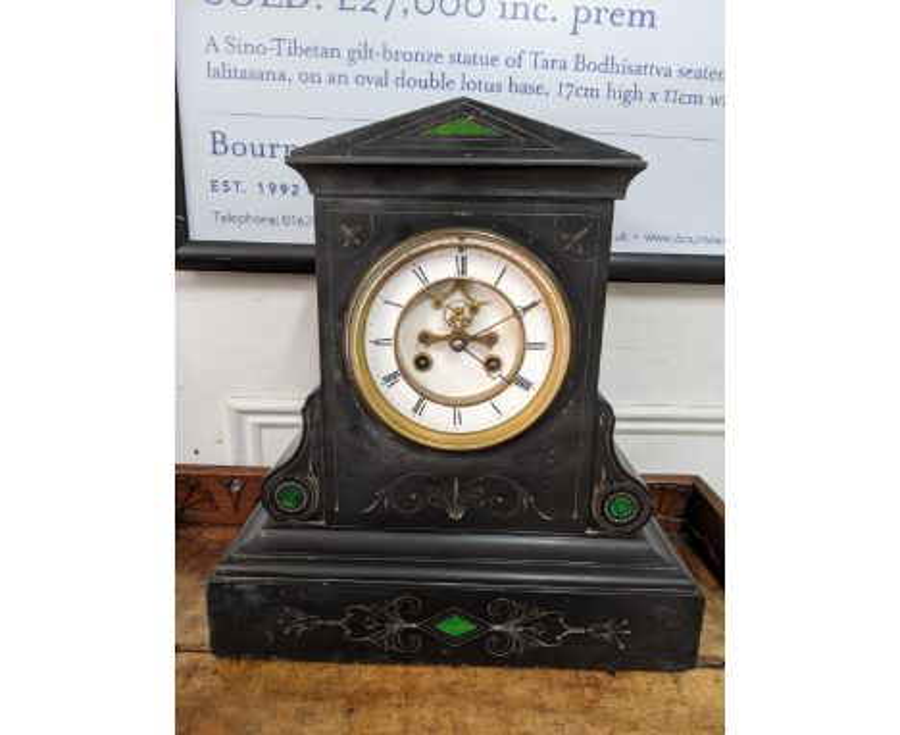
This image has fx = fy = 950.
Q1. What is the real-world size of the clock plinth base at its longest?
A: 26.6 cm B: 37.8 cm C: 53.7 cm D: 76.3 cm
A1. B: 37.8 cm

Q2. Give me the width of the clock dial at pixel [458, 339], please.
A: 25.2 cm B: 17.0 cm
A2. B: 17.0 cm

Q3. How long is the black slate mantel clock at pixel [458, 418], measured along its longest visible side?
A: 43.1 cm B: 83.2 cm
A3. A: 43.1 cm

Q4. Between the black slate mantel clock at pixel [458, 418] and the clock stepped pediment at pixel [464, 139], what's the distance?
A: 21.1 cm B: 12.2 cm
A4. A: 21.1 cm

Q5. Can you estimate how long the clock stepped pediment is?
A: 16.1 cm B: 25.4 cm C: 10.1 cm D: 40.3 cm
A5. B: 25.4 cm

